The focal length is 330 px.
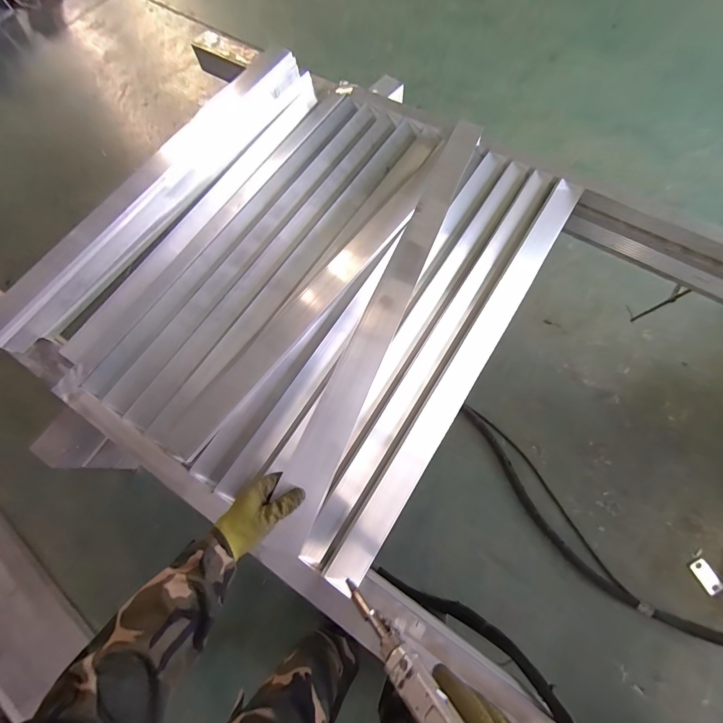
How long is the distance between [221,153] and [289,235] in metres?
0.376

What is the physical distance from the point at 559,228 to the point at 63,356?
1413mm

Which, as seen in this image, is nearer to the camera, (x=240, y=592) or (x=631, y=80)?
(x=240, y=592)

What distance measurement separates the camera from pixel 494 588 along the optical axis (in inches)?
40.10

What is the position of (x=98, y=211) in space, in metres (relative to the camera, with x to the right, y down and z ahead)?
(-0.697, -0.398, 0.867)

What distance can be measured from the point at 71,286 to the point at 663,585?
1.919 metres

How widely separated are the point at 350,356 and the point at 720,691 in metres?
1.454

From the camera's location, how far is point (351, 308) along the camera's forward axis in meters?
0.877

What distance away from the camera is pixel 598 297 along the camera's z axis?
1.296 metres

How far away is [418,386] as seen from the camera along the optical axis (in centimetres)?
81.0

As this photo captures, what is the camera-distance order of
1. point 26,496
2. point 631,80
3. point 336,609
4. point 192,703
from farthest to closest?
point 631,80 → point 26,496 → point 192,703 → point 336,609

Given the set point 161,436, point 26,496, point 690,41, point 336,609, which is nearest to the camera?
point 336,609

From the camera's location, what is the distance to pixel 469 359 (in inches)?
32.12

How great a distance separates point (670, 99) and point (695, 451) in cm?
195.4

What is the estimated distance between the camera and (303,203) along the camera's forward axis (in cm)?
99.8

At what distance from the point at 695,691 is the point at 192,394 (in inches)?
64.15

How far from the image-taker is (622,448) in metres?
1.177

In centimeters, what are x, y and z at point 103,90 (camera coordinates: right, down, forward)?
(-147.1, -154.3, 186.1)

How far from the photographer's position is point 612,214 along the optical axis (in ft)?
3.137

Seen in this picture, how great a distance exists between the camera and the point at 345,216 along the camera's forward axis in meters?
0.968

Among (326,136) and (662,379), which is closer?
(326,136)

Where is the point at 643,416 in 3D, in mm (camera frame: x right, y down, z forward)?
(1018, 199, 1180)

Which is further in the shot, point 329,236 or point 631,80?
point 631,80
